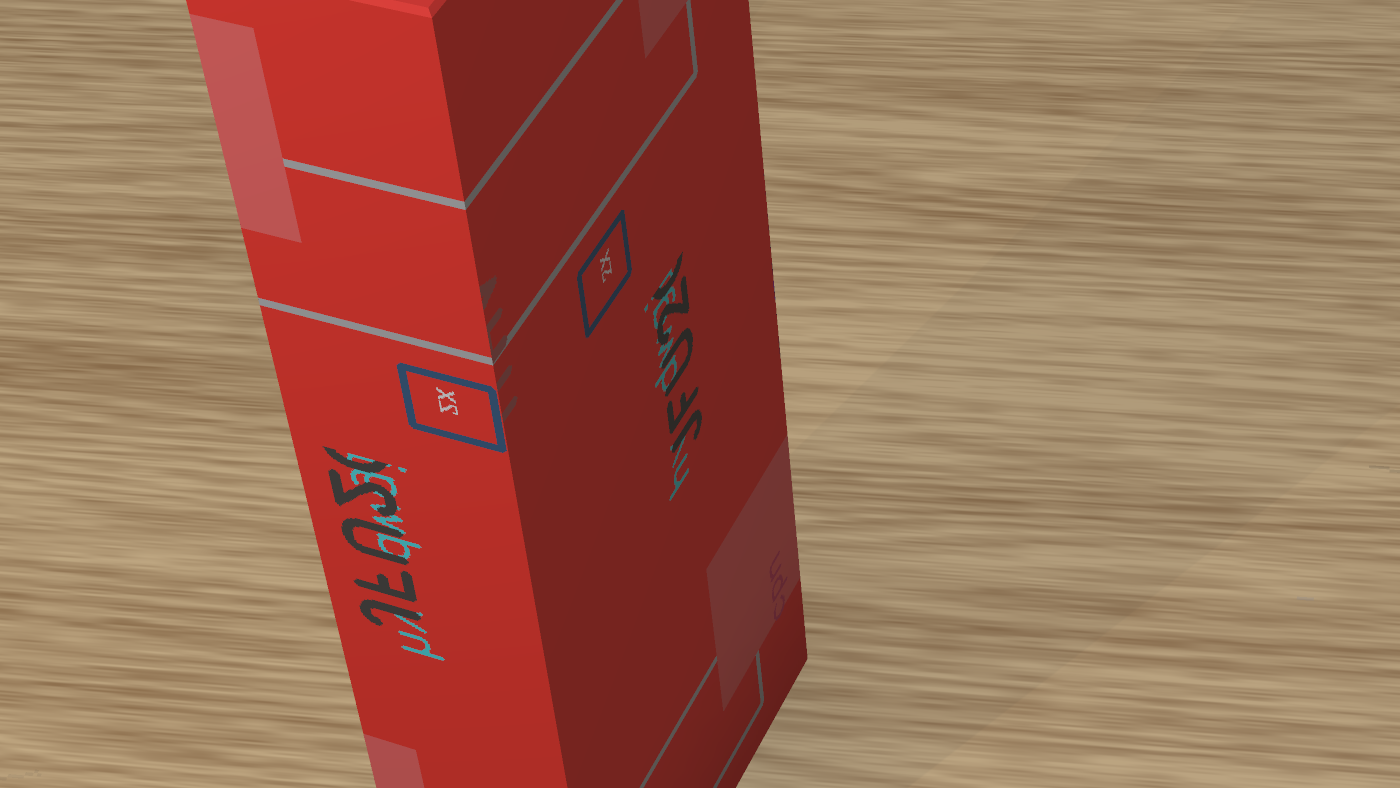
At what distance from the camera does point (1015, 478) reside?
0.600 m

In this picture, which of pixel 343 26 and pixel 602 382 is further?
pixel 602 382

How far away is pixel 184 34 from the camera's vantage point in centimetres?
72.5

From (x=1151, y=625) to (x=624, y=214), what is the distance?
0.557 feet

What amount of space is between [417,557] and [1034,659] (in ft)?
0.505

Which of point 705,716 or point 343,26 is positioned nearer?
point 343,26

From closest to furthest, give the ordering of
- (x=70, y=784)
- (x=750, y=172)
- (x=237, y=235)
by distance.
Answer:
1. (x=750, y=172)
2. (x=70, y=784)
3. (x=237, y=235)

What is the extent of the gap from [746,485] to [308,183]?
0.132 metres

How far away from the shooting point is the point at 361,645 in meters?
0.474

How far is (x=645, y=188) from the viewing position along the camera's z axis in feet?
1.474

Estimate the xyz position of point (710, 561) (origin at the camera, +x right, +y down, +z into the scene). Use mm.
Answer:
(2, 27, 511)

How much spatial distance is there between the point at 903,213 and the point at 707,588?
0.547 feet

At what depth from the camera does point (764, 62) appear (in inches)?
27.54

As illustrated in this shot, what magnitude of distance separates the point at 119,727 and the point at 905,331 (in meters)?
0.174

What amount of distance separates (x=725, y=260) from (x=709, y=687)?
3.15 inches

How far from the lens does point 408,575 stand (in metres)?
0.457

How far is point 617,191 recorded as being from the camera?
0.440 metres

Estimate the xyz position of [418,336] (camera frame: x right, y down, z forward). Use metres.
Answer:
(-0.037, -0.008, 0.419)

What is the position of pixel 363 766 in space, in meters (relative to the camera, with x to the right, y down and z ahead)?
(-0.060, 0.066, 0.562)

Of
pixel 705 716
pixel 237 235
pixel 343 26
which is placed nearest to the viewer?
pixel 343 26

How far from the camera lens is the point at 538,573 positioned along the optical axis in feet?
1.465

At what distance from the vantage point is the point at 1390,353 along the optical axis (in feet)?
2.021
